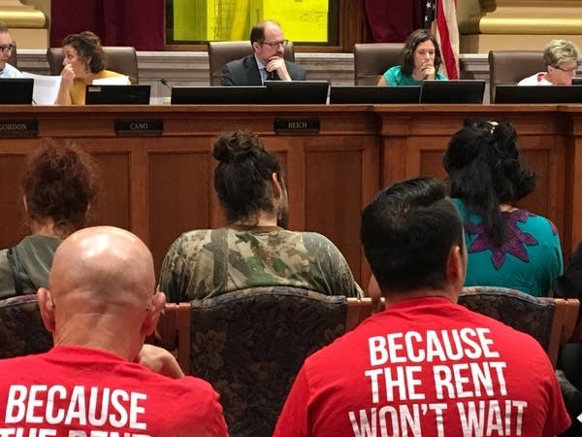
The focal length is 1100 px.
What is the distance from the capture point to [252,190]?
306cm

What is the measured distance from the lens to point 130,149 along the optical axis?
4613 mm

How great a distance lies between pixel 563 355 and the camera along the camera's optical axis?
301cm

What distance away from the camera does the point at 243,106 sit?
4.73m

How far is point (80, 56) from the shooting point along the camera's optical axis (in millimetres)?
6094

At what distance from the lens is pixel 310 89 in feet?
16.1

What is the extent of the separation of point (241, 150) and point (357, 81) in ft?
12.1

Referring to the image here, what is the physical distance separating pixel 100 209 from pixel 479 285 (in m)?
2.03

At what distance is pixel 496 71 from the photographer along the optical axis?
6.82m

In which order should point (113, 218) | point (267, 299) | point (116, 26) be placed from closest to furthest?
point (267, 299) → point (113, 218) → point (116, 26)

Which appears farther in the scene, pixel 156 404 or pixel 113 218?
pixel 113 218

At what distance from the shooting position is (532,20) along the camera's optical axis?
8.10m

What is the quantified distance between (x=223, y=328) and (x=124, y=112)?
7.39 feet

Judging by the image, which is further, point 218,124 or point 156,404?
point 218,124

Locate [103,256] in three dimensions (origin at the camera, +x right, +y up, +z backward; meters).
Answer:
(-0.29, -0.06, -1.71)

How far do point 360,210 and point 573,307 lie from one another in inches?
89.2

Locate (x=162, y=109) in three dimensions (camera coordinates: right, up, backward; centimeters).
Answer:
(-54, 46, -463)

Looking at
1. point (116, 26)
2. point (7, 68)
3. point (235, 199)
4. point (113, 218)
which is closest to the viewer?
point (235, 199)

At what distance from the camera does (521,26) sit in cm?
807

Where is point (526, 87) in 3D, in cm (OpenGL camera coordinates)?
(108, 60, -506)

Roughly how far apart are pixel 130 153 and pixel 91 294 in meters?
2.96

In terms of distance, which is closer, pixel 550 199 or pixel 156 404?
pixel 156 404

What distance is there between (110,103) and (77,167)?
1.89m
